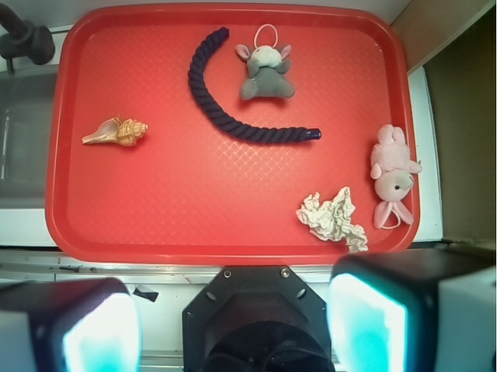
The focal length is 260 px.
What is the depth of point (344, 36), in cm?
31.0
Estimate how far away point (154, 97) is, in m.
0.291
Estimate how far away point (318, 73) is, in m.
0.303
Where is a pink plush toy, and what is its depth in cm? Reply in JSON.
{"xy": [392, 173], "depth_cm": 26.6}
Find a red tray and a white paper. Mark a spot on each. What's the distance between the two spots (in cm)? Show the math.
Red tray: at (217, 240), depth ≈ 27.8 cm
White paper: at (331, 218), depth ≈ 26.7 cm
Difference in the image plane ≈ 12.3 cm
Depth difference = 27.8 - 26.7 = 1.1 cm
Distance = sqrt(difference in the image plane^2 + depth difference^2) = sqrt(12.3^2 + 1.1^2) = 12.3 cm
